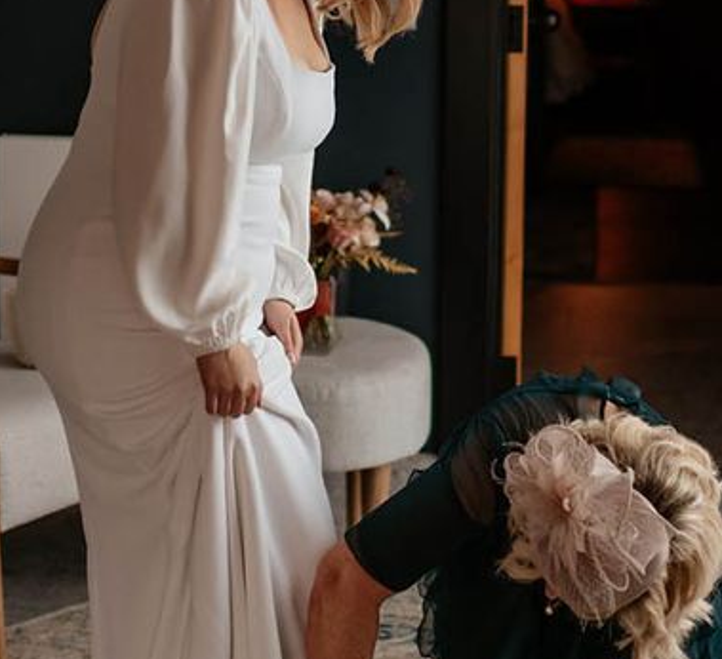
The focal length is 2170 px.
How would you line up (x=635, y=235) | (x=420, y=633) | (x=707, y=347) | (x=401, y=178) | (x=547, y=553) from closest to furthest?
(x=547, y=553)
(x=420, y=633)
(x=401, y=178)
(x=707, y=347)
(x=635, y=235)

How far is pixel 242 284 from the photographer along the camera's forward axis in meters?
2.80

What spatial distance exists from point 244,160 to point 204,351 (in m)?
0.25

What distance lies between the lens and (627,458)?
2843mm

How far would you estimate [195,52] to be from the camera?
107 inches

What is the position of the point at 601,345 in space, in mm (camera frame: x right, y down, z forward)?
(768, 52, 6930)

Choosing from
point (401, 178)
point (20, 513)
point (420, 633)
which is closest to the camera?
point (420, 633)

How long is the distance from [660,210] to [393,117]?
4621 mm

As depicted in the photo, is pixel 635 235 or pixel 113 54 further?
pixel 635 235

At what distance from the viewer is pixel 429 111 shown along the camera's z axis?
5.32 m

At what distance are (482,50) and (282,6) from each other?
2436 mm

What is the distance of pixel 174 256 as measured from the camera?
2.76 metres

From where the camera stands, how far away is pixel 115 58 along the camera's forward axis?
280cm

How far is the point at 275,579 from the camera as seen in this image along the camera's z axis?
2.92 m

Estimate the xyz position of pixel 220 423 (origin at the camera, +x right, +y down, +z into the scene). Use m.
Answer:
(-0.19, 0.12, 2.86)

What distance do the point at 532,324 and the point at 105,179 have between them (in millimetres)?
4509

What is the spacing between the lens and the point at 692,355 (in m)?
6.78

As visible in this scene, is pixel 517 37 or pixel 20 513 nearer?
pixel 20 513

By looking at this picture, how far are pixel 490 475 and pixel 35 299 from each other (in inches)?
26.2

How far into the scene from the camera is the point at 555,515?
274 centimetres

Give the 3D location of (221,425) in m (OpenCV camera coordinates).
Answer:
(-0.18, 0.13, 2.86)

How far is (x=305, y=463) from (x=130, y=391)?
277 millimetres

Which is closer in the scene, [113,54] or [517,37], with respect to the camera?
[113,54]
